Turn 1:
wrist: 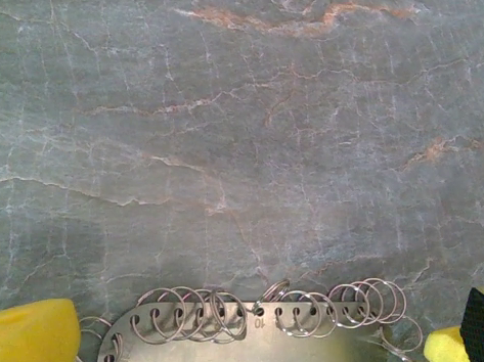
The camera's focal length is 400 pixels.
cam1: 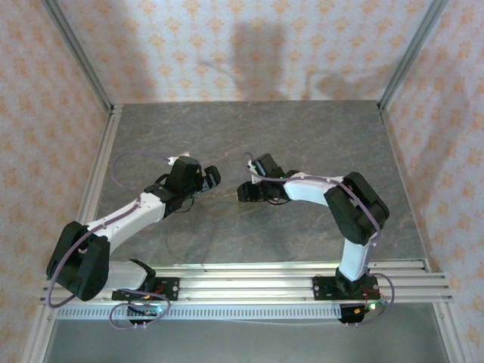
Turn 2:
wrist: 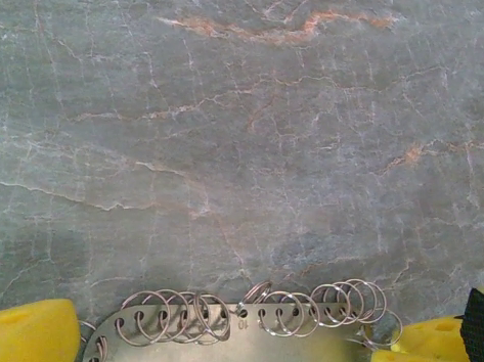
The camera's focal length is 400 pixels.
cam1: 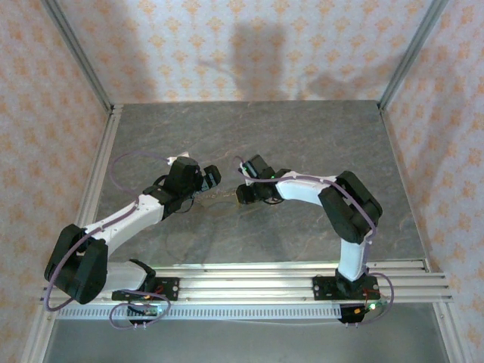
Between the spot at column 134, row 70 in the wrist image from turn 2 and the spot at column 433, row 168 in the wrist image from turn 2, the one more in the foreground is the spot at column 134, row 70 in the wrist image from turn 2.
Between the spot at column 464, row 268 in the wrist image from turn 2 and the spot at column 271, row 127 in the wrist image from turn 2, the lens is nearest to the spot at column 271, row 127 in the wrist image from turn 2.
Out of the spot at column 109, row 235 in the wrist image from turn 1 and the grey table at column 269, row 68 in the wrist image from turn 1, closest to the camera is the spot at column 109, row 235 in the wrist image from turn 1.
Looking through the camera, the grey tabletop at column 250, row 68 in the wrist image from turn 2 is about 23 centimeters away.
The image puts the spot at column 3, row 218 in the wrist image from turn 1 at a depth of 16 centimeters.
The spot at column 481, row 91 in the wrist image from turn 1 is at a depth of 29 centimeters.
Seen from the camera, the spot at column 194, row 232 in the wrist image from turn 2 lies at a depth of 20 centimeters.
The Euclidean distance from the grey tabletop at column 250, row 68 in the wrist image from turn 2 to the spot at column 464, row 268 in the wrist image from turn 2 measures 20 centimeters.
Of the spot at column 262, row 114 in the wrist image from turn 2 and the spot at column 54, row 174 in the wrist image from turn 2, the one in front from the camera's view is the spot at column 54, row 174 in the wrist image from turn 2.
